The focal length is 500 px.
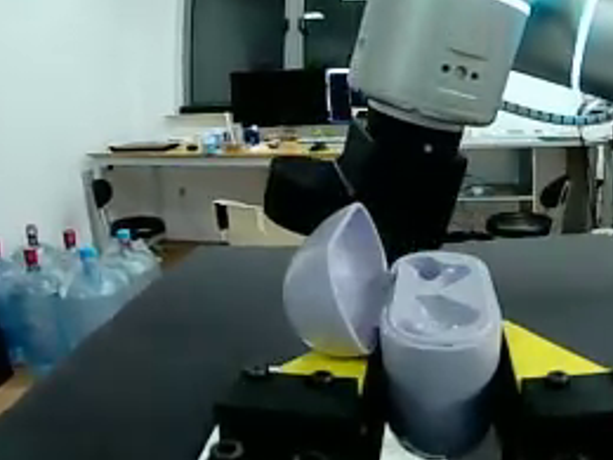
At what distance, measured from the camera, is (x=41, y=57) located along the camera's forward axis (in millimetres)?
2090

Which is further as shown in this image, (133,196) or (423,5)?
(133,196)

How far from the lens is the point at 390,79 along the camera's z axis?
0.256 m

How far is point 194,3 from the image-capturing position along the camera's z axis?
2.976 meters

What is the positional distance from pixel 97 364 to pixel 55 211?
2.167 metres

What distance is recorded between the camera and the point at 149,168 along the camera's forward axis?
2983 millimetres

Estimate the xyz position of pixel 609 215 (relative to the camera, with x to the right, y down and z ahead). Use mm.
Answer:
(1505, -28, 2167)

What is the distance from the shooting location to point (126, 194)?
293.2 centimetres

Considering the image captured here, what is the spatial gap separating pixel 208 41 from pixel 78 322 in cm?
204.9

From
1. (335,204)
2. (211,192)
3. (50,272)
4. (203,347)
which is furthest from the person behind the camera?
(211,192)

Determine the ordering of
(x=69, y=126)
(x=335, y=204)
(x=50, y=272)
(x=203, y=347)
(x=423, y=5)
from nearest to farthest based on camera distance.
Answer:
(x=423, y=5), (x=335, y=204), (x=203, y=347), (x=50, y=272), (x=69, y=126)

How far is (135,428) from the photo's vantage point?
0.345 metres

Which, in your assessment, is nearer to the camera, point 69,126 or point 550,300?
point 550,300

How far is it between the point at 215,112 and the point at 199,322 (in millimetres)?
2621

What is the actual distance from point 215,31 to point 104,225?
1394mm

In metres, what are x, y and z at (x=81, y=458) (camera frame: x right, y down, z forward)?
(-0.170, 0.166, 0.305)

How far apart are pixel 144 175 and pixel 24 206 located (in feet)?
3.208

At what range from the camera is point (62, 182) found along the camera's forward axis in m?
2.357

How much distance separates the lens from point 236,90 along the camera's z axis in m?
2.536

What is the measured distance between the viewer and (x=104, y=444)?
32.3 cm

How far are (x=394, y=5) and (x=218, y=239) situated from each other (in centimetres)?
283.3

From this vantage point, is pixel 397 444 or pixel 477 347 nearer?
pixel 477 347

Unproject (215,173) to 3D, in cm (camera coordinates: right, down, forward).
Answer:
(-54.4, -31.7, 291.4)
